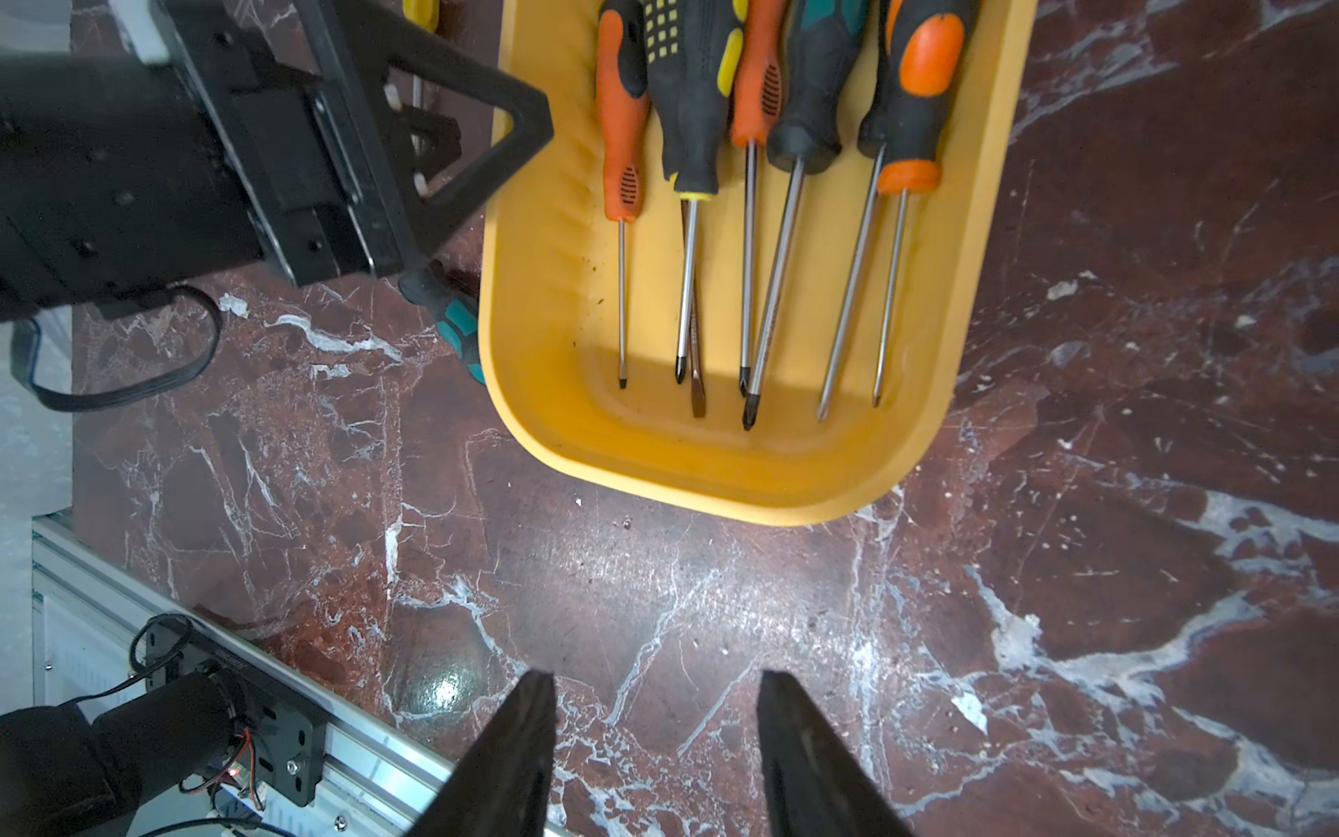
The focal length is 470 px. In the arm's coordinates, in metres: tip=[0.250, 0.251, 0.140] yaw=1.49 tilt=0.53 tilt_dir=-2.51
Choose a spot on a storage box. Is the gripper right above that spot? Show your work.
Storage box: at (541, 271)
Spot straight below the gripper: (758, 517)
Offset right in the image ≈ -0.090 m
Offset up in the image ≈ 0.103 m
Image right, in the arm's axes = (cos(yaw), sin(yaw)) = (cos(1.49), sin(1.49)) = (0.081, 0.997)
Image up, in the arm's axes = (-sin(yaw), cos(yaw)) = (-0.997, 0.081)
Move = offset right * image right + offset up * image up = -0.090 * (0.081, 0.997) + 0.103 * (-0.997, 0.081) = (-0.110, -0.081) m
Target = tip + move = (0.250, 0.251) + (-0.110, -0.081) = (0.140, 0.170) m
Distance to move = sqrt((-0.110)^2 + (-0.081)^2) = 0.137 m
Lined up (within 0.02 m)? 0.137 >= 0.02, so no
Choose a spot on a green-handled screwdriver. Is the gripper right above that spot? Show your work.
Green-handled screwdriver: at (825, 36)
Spot straight below the gripper: (758, 517)
Offset right in the image ≈ 0.025 m
Offset up in the image ≈ 0.174 m
Image right, in the arm's axes = (cos(yaw), sin(yaw)) = (cos(1.49), sin(1.49)) = (0.081, 0.997)
Image up, in the arm's axes = (-sin(yaw), cos(yaw)) = (-0.997, 0.081)
Move = offset right * image right + offset up * image up = 0.025 * (0.081, 0.997) + 0.174 * (-0.997, 0.081) = (-0.171, 0.039) m
Target = tip + move = (0.250, 0.251) + (-0.171, 0.039) = (0.079, 0.290) m
Distance to move = sqrt((-0.171)^2 + 0.039^2) = 0.175 m
Lined up (within 0.02 m)? 0.175 >= 0.02, so no
